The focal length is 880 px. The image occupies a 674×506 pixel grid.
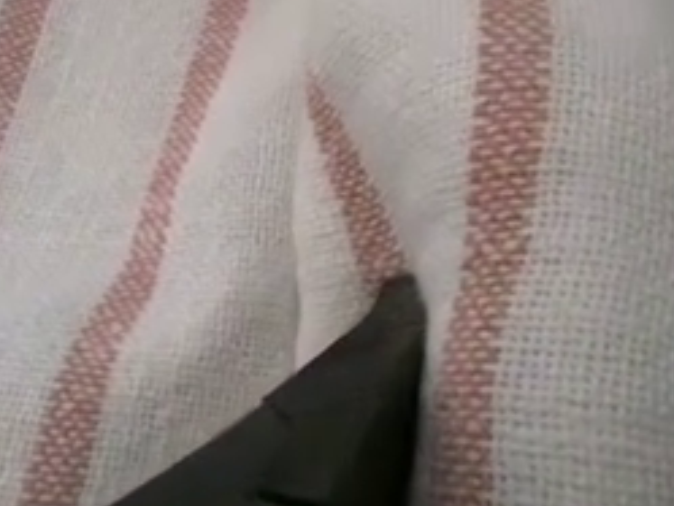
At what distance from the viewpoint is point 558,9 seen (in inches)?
3.98

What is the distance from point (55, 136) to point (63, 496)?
2.31 inches

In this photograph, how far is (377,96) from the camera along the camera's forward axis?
113 mm

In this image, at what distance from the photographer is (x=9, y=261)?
0.487ft

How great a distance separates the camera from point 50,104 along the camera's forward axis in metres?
0.16

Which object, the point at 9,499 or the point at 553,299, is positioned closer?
the point at 553,299

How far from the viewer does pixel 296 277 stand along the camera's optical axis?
13.2 cm

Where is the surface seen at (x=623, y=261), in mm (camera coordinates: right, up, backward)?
(31, -1, -91)

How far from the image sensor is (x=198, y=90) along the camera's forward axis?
152 millimetres

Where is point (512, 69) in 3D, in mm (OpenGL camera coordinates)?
(21, 22, -100)

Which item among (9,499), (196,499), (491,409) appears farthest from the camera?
(9,499)

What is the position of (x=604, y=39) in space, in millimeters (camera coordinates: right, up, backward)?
(32, 25, -99)

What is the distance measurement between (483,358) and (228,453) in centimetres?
3.1

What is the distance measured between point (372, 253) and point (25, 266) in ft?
0.20

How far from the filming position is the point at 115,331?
13.8 cm

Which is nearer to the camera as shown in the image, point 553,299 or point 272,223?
point 553,299

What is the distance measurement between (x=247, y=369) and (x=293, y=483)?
0.07 m

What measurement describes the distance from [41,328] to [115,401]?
18 millimetres

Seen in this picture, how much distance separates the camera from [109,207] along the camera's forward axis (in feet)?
0.49

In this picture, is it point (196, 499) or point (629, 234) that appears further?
point (629, 234)

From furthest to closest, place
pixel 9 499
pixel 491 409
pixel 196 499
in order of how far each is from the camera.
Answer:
pixel 9 499
pixel 491 409
pixel 196 499

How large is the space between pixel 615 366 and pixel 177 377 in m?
0.07

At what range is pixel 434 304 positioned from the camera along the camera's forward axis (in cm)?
9.8
